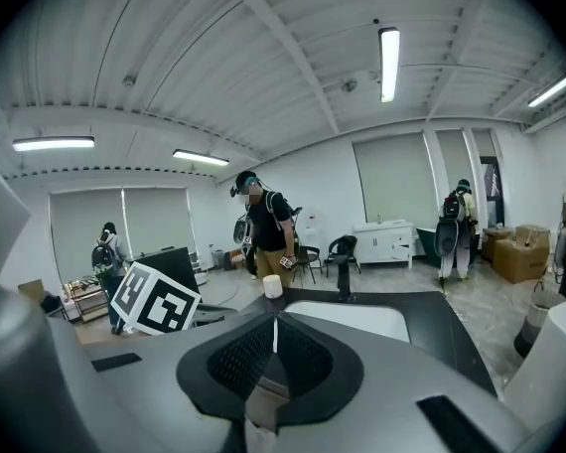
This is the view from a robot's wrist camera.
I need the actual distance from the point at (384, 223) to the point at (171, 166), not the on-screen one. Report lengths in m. roughly 4.756 metres
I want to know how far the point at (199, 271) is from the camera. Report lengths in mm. roughly 3565 millimetres
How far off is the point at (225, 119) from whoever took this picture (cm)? roughly 203.7 centimetres
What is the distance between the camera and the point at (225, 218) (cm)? roughly 435.5 centimetres
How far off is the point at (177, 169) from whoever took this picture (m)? roughly 3.197 metres
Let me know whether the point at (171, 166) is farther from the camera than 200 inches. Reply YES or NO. NO
